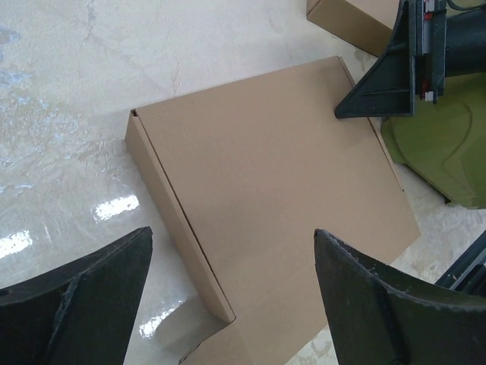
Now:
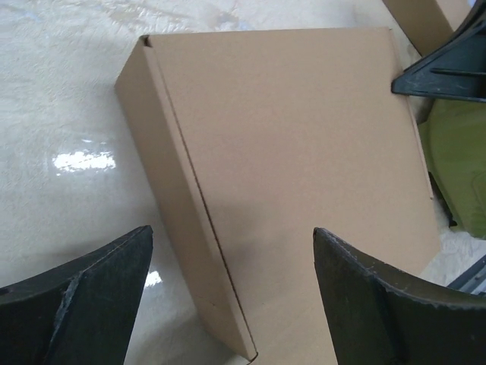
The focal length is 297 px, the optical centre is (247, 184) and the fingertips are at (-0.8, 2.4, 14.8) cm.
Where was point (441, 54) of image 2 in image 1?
[366, 79]
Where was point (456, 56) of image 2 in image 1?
[378, 78]
